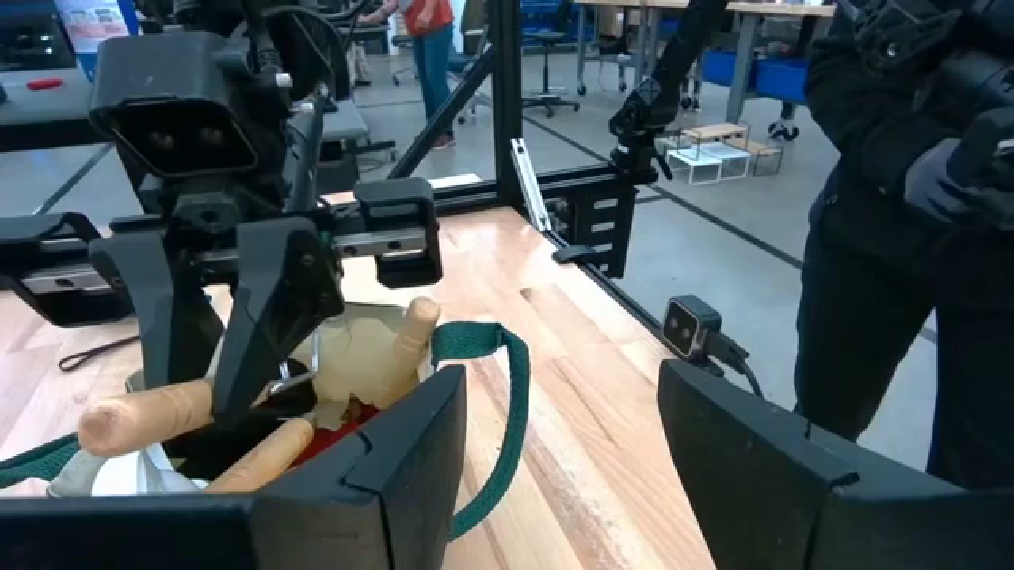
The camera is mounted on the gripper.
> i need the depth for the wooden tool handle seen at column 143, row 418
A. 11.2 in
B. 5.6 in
B
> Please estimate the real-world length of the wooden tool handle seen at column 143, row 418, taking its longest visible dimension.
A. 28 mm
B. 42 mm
B
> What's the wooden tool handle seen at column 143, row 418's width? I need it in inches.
0.6 in
